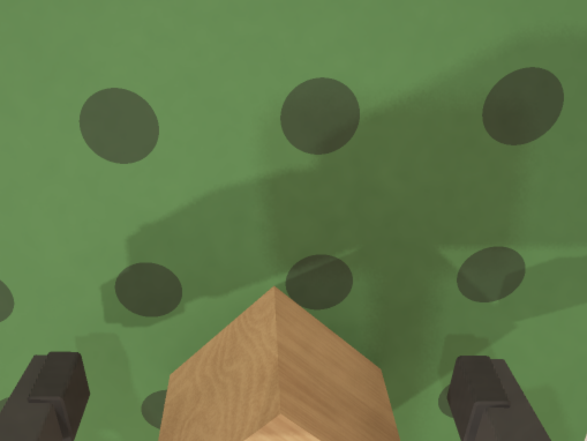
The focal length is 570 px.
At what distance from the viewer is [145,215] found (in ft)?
0.453

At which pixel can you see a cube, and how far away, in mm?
(278, 423), 113 mm

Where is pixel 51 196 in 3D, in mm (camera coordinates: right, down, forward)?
(-59, -6, 134)

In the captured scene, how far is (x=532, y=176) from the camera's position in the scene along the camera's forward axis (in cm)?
13.9

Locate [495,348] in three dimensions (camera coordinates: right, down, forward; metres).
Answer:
(0.058, 0.037, 0.165)

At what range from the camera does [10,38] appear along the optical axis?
0.116 metres

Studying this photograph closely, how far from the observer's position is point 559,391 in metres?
0.175

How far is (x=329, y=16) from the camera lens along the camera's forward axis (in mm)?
119

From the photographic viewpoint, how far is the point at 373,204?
0.140m

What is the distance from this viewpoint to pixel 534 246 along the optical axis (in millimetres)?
149

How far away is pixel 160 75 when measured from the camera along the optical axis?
4.80 inches
